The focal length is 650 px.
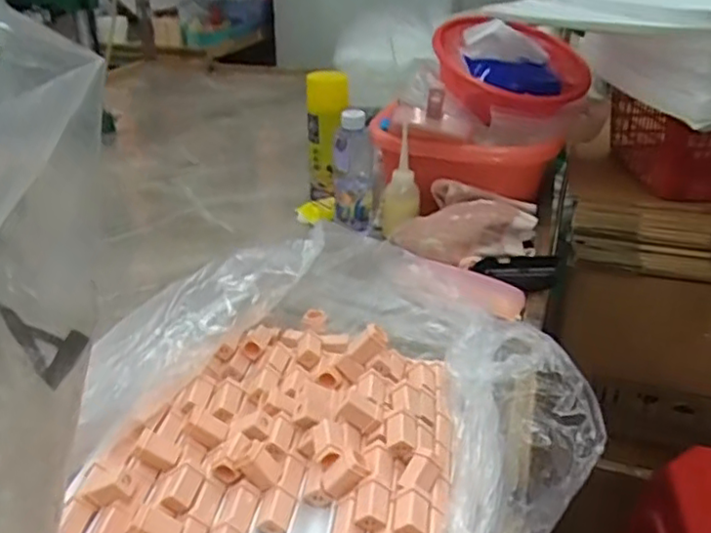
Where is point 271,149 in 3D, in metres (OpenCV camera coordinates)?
(-0.189, -0.264, 1.473)

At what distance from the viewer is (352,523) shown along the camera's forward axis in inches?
19.04

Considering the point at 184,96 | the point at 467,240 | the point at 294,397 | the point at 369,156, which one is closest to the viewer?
the point at 294,397

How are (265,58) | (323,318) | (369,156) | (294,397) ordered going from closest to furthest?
(294,397), (323,318), (369,156), (265,58)

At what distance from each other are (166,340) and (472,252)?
1.355 ft

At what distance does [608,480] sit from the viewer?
99.5 centimetres

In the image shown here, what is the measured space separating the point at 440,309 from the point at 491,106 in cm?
33.7

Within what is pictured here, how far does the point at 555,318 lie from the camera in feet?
2.99

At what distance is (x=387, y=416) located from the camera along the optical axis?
21.77 inches

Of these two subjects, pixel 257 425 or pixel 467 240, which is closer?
pixel 257 425

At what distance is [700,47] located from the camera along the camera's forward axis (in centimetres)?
63.5

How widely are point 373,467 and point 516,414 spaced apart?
0.15m

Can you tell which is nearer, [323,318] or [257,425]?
[257,425]

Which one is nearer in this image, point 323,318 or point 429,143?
point 323,318

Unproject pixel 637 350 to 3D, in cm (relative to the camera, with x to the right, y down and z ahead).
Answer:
(38.9, 11.7, 89.8)

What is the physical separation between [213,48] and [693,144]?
178.2cm

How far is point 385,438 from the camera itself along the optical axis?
539 mm

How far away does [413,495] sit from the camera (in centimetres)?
48.4

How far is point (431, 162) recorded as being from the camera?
0.91 m

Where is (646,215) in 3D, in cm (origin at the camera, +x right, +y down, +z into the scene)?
(37.3, -6.6, 83.4)

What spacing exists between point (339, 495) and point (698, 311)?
1.888ft

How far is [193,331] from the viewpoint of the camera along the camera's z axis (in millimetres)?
595

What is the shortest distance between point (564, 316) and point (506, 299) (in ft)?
0.68
